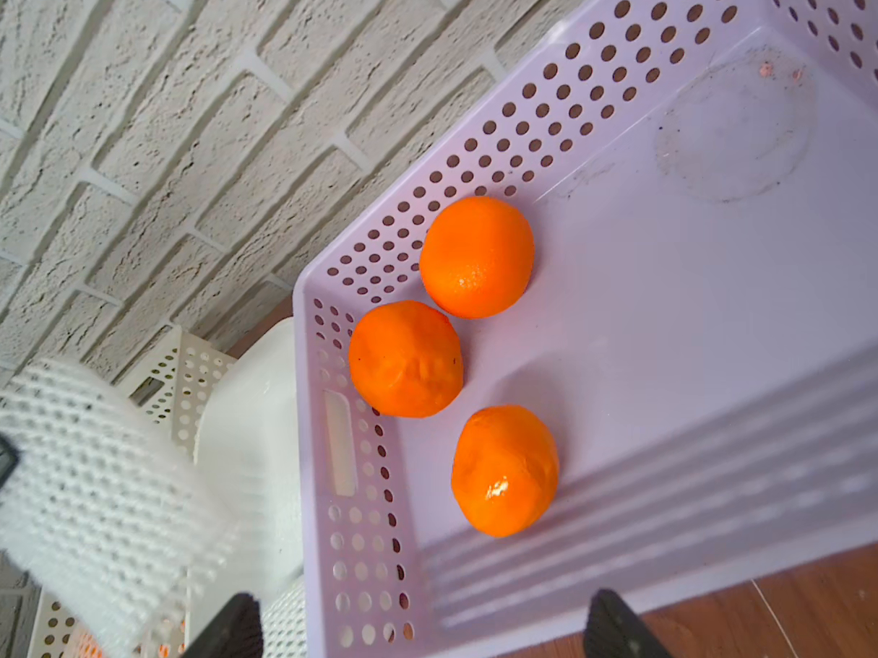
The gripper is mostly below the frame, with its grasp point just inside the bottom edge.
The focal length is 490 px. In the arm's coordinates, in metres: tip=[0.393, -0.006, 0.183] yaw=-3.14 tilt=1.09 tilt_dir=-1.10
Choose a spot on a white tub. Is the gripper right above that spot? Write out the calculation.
White tub: at (250, 443)
Where the gripper would land: (684, 611)
Gap right in the image: about -0.334 m
Gap up in the image: about 0.121 m
Image right, in the arm's axes = (cos(yaw), sin(yaw)) = (cos(-3.14), sin(-3.14)) = (-1.000, -0.002)
Image up, in the arm's axes = (-sin(yaw), cos(yaw)) = (0.002, -1.000)
Move = gap right * image right + gap up * image up = -0.334 * (-1.000, -0.002) + 0.121 * (0.002, -1.000) = (0.334, -0.120) m
Goal = tip + move = (0.393, -0.006) + (0.334, -0.120) = (0.727, -0.126) m
Distance to move = sqrt(0.334^2 + (-0.120)^2) = 0.355 m
Lined up (within 0.02 m)? 0.355 >= 0.02, so no
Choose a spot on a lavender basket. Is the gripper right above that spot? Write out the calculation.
Lavender basket: at (617, 54)
Where the gripper would land: (684, 611)
Gap right in the image: about 0.033 m (measured in the arm's xy plane; from this camera angle, the point appears left of the landing spot)
Gap up in the image: about 0.261 m
Image right, in the arm's axes = (cos(yaw), sin(yaw)) = (cos(-3.14), sin(-3.14)) = (-1.000, -0.002)
Image up, in the arm's axes = (-sin(yaw), cos(yaw)) = (0.002, -1.000)
Move = gap right * image right + gap up * image up = 0.033 * (-1.000, -0.002) + 0.261 * (0.002, -1.000) = (-0.032, -0.261) m
Goal = tip + move = (0.393, -0.006) + (-0.032, -0.261) = (0.361, -0.267) m
Distance to move = sqrt((-0.032)^2 + (-0.261)^2) = 0.263 m
Lined up (within 0.02 m)? 0.263 >= 0.02, so no
